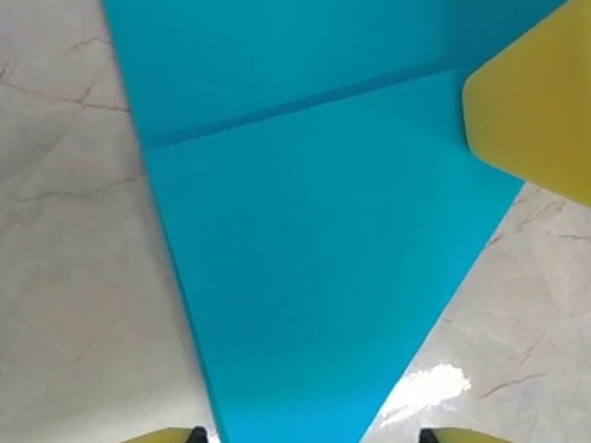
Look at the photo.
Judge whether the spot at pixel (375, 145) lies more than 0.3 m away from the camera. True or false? false
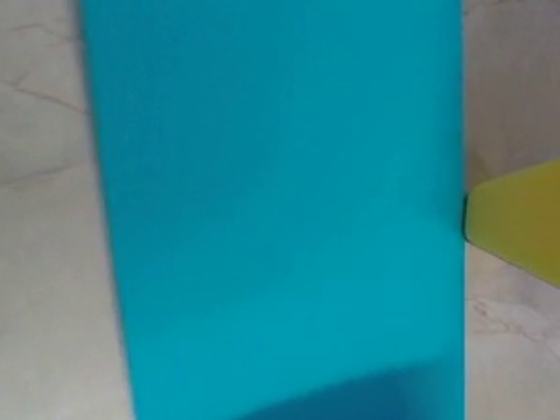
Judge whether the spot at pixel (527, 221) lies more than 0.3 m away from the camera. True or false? false
